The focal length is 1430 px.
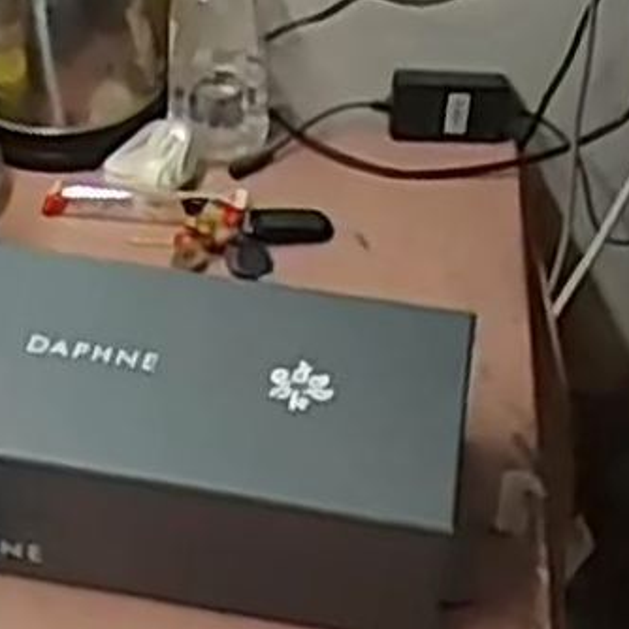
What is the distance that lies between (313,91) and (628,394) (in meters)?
0.39

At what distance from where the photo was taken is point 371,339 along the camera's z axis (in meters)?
0.77

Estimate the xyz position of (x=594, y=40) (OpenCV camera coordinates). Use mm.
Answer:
(199, -197, 1036)

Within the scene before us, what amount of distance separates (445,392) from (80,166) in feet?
1.28

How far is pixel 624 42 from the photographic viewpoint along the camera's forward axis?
3.413 feet

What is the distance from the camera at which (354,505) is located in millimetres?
697

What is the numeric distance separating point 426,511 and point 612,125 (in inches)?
18.67

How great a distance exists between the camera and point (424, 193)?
3.408 ft

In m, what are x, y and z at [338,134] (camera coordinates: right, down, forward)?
(0.017, -0.134, 1.068)

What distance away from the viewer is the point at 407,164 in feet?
3.46

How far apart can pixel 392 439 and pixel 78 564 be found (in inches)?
7.16

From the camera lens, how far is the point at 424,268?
3.196ft

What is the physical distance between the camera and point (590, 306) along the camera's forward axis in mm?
1187

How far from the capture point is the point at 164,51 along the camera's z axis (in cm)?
104.3

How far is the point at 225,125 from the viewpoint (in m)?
1.05

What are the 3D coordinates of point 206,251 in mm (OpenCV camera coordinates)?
(-73, -43, 962)
